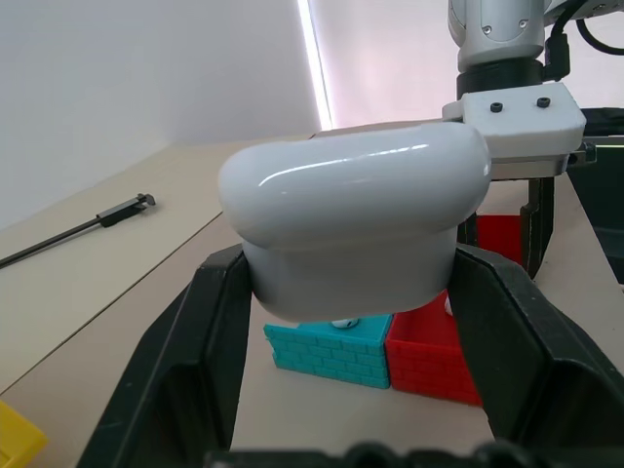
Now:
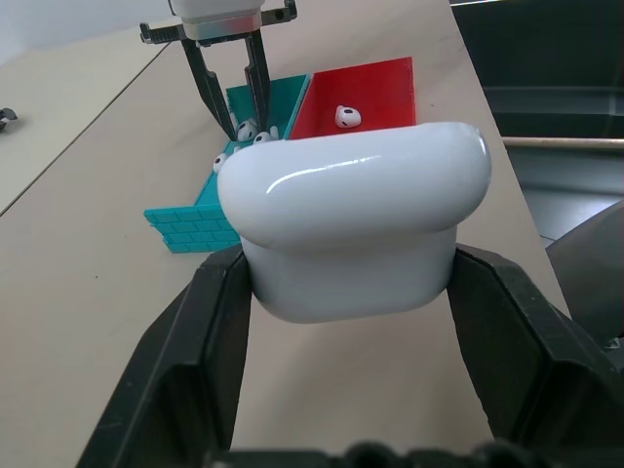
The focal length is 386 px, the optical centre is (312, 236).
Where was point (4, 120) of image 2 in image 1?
[145, 204]
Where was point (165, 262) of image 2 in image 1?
[270, 376]
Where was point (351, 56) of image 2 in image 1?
hidden
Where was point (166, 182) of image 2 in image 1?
hidden
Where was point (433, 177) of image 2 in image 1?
moved
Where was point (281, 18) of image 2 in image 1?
hidden
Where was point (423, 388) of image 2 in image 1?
out of view
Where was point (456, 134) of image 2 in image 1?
on the gripper
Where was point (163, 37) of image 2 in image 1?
hidden
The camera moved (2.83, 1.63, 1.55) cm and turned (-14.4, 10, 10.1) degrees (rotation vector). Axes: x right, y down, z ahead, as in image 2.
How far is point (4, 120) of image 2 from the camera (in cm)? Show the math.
Same point in image 1: (145, 204)
Lens distortion: too large to triangulate
Depth by eye ≈ 43.9 cm
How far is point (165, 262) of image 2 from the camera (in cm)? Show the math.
Same point in image 1: (270, 376)
Lens distortion: small
Without the rotation = (270, 376) rotated by (14.4, -10, -10.1) degrees = (221, 287)
Parallax in x = 221 - 165 = 56 px
Pixels from centre = 221 - 312 = -91 px
Depth = (focal length × move right - pixels from centre × move ahead) / parallax = (386 × 2.83 - (-91) × 1.55) / 56 = (1092.38 - (-141.05)) / 56 = 1233.43 / 56 = 22.0 cm
